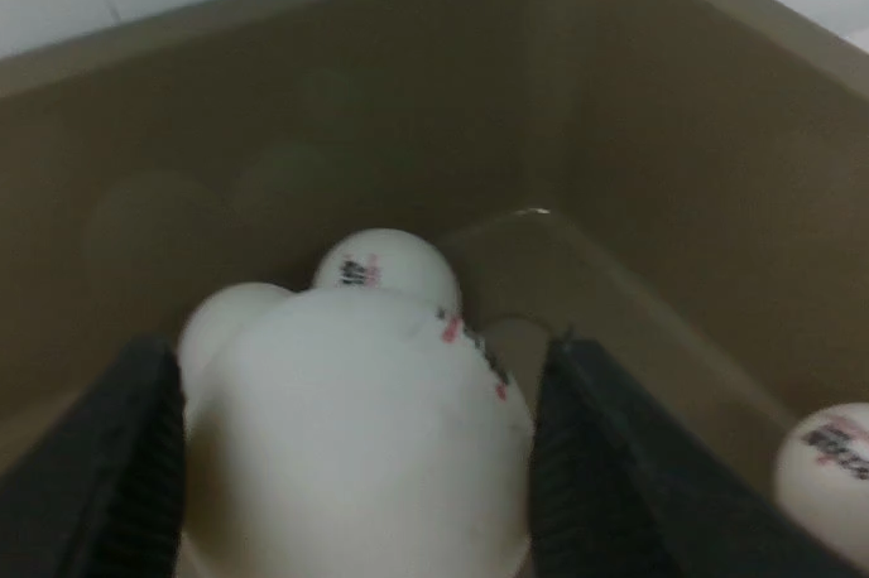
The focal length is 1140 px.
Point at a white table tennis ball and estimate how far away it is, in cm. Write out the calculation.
Pixel: (380, 258)
Endpoints: (329, 253), (455, 277)
Apparent span = sqrt((455 - 329)**2 + (277 - 253)**2) = 128 px
True span ~ 3.5 cm
Depth = focal length * true span / apparent span = 1140 * 3.5 / 128 = 31.2 cm
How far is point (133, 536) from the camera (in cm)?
9.2
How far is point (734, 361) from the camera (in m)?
0.316
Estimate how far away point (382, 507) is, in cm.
10.7
